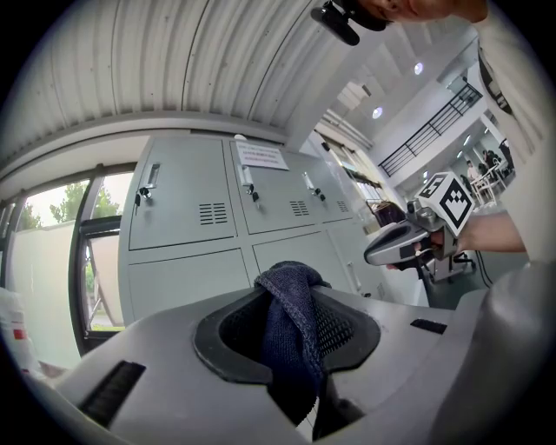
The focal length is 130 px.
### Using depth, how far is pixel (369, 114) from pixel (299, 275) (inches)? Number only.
245.0

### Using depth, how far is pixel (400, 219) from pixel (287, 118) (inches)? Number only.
95.8

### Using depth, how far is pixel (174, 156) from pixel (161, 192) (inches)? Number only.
6.1

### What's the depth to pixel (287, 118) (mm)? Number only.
1462

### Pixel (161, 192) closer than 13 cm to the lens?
Nope.

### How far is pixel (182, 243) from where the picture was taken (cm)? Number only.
25.7

